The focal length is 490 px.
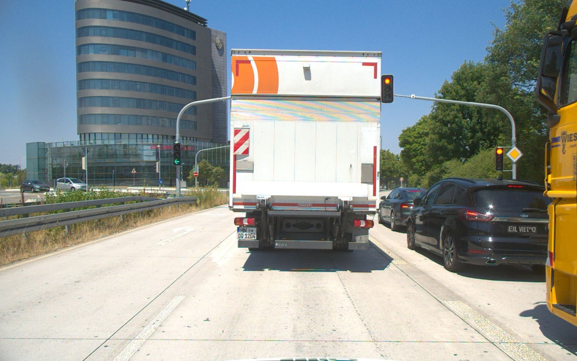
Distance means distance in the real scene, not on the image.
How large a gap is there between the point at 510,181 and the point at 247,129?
14.9ft

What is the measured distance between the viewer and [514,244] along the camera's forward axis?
7804 millimetres

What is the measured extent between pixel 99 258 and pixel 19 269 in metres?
1.55

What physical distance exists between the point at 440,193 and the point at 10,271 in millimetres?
8056

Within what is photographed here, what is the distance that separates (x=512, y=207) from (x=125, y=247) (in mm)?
8231

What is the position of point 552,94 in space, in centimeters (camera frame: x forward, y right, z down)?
(481, 257, -78)

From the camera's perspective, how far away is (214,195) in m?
29.1

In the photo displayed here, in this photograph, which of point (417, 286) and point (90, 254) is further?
point (90, 254)

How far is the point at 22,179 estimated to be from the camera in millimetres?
12716

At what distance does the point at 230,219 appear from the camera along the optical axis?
19.6 metres

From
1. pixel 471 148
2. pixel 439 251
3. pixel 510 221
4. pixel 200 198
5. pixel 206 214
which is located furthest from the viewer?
pixel 471 148

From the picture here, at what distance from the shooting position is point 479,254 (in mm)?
7928

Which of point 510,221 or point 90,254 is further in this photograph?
point 90,254

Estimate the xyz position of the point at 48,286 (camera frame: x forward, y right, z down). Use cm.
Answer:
(696, -351, 149)

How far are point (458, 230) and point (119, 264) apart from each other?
6158mm

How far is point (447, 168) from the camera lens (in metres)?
51.3

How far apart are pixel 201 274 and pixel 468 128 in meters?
45.5

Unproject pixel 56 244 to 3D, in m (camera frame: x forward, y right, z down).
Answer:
(11.20, -5.47, 1.47)

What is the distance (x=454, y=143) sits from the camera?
49.4 m

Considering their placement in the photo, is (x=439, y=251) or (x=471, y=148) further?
(x=471, y=148)

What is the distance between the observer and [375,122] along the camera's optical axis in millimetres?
7947

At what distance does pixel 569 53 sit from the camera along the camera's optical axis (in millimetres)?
4802

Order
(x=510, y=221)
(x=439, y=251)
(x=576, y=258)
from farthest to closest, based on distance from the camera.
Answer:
(x=439, y=251) > (x=510, y=221) > (x=576, y=258)
